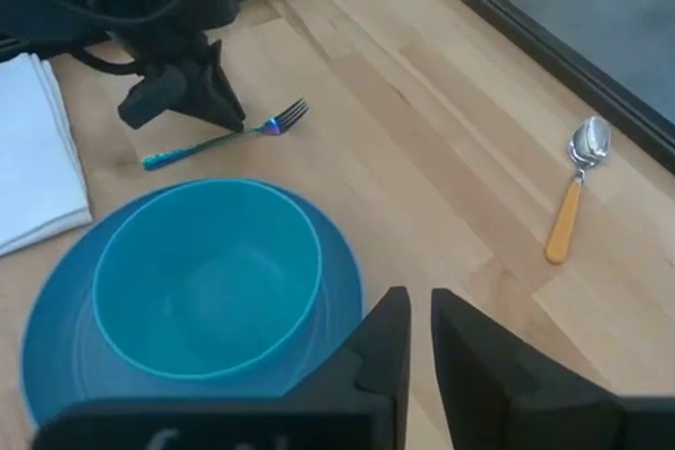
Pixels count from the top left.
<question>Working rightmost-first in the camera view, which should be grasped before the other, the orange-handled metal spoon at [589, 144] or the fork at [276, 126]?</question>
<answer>the orange-handled metal spoon</answer>
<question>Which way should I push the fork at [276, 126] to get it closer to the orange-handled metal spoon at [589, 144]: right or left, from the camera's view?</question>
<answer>right</answer>
